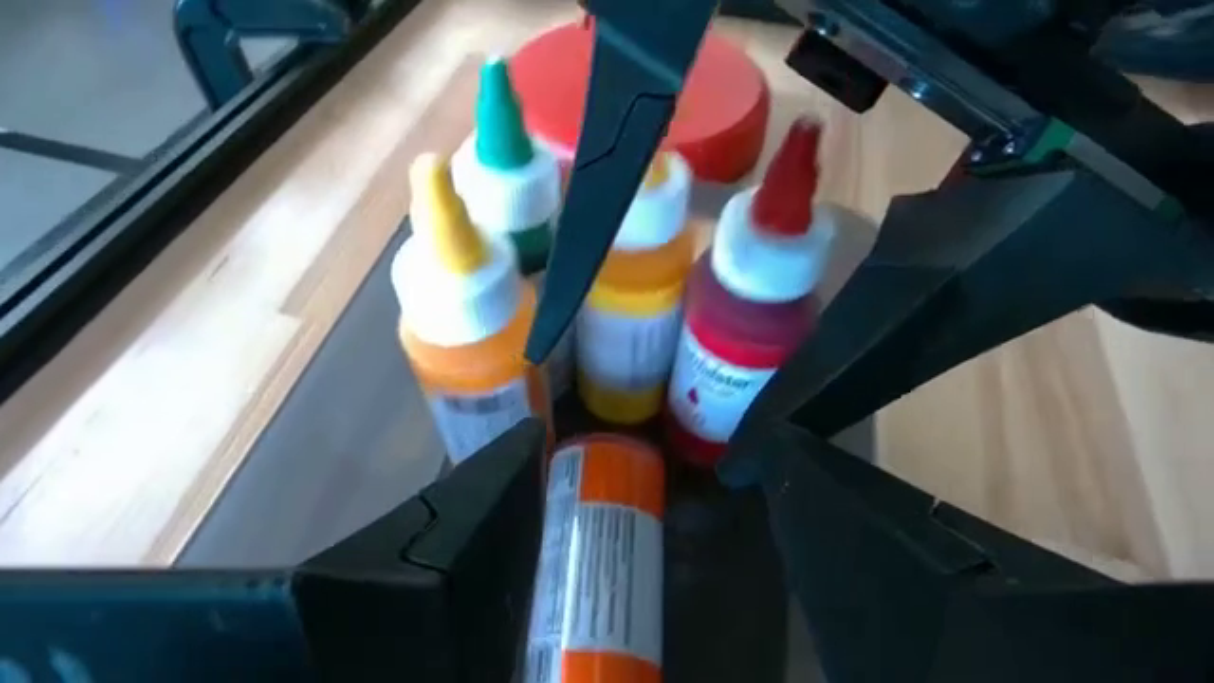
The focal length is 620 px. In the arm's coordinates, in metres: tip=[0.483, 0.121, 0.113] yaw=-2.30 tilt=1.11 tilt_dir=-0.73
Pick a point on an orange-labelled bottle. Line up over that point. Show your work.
Orange-labelled bottle: pixel (598, 553)
Where the gripper would land: (652, 591)
Error right in the image: about -0.014 m
Error up in the image: about 0.009 m
Image right, in the arm's axes = (cos(yaw), sin(yaw)) = (cos(-2.30), sin(-2.30)) = (-0.666, -0.746)
Image up, in the arm's axes = (-sin(yaw), cos(yaw)) = (0.746, -0.666)
Move = error right * image right + error up * image up = -0.014 * (-0.666, -0.746) + 0.009 * (0.746, -0.666) = (0.016, 0.004) m
Goal = tip + move = (0.483, 0.121) + (0.016, 0.004) = (0.499, 0.125) m
Length of the move = sqrt(0.016^2 + 0.004^2) = 0.016 m
Lined up already (within 0.02 m)? 0.016 < 0.02, so yes
